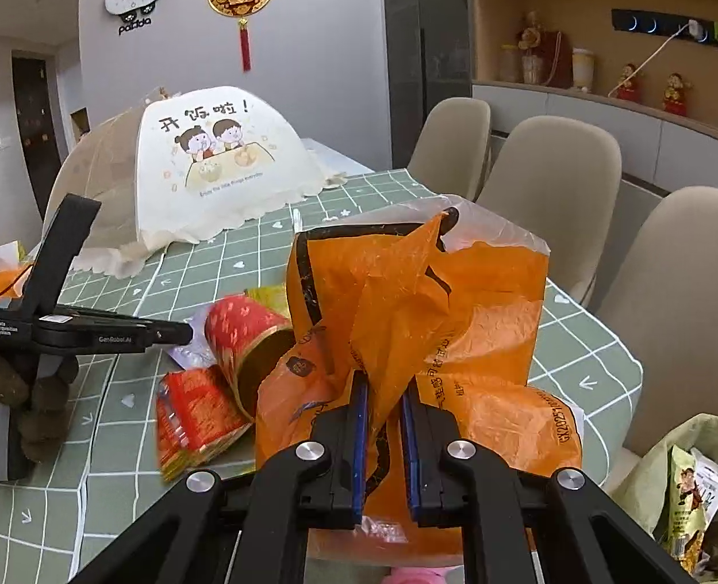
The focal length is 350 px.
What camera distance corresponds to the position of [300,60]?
168.7cm

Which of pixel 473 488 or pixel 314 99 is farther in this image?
pixel 314 99

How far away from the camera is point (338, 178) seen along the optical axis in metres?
0.64

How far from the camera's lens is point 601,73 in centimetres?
86.7

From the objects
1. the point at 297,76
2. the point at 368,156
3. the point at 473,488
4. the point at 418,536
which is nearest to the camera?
the point at 473,488

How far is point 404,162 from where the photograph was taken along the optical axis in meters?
2.01

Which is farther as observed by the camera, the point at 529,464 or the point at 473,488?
the point at 529,464

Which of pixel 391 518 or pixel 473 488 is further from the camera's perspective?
pixel 391 518

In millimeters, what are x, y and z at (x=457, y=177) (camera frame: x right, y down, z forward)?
(361, -426, 1236)

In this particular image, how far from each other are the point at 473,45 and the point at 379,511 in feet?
4.97

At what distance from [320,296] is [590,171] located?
2.787 feet

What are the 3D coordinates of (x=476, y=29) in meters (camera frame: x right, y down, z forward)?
(0.440, -1.030, 1.056)

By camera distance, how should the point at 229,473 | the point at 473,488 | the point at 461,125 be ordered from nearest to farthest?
the point at 473,488 < the point at 229,473 < the point at 461,125

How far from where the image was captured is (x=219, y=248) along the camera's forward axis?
45.2 centimetres

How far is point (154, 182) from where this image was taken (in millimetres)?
447

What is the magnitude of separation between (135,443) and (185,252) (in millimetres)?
309

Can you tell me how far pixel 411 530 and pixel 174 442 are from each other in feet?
0.50

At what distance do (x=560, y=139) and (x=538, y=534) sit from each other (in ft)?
3.15

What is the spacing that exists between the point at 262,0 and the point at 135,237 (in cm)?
180.7

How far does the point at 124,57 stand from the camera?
131.2 cm

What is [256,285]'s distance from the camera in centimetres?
36.6

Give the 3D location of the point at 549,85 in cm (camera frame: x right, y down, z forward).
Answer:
(73.2, -81.6, 107.4)

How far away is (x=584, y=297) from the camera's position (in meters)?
0.71
